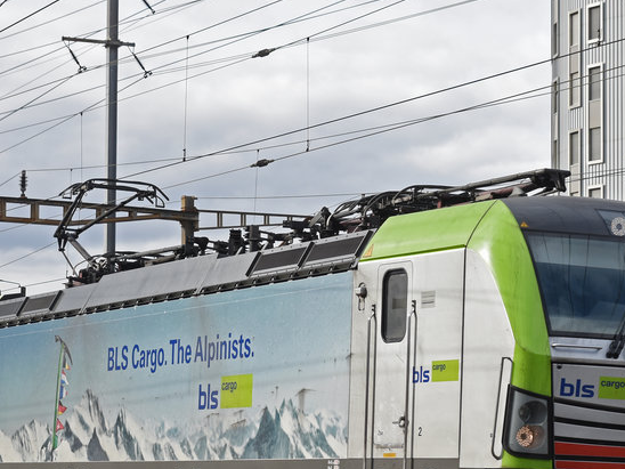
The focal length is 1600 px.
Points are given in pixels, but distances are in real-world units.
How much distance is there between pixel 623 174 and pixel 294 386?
49043mm

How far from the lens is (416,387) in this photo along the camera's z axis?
14322 mm

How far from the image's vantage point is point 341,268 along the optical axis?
51.3ft

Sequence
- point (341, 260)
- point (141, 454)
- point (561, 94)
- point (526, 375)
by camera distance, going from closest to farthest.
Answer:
point (526, 375)
point (341, 260)
point (141, 454)
point (561, 94)

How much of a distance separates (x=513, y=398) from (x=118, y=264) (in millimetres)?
9165

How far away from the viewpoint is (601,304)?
13695mm

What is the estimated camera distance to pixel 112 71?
1346 inches

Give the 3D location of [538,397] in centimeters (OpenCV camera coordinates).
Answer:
(186, 134, 1308)

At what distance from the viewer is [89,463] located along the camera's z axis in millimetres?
20262

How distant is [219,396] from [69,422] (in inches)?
156

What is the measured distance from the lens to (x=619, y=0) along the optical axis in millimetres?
64074

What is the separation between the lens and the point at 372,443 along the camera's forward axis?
48.7 feet

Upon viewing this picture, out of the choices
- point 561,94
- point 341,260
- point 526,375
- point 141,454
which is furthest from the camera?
point 561,94

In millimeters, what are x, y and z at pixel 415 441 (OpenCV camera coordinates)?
(920, 1845, 14252)

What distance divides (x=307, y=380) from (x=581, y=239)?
349 centimetres

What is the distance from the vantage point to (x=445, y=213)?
14606 millimetres

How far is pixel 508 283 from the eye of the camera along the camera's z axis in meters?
13.4

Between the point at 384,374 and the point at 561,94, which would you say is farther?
the point at 561,94

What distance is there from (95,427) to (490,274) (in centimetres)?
815

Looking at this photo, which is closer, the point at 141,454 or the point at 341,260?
the point at 341,260

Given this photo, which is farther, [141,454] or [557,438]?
[141,454]

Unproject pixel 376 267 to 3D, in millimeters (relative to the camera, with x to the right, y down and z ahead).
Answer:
(606, 311, 15088)

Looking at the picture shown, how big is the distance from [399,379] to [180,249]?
18.9 ft
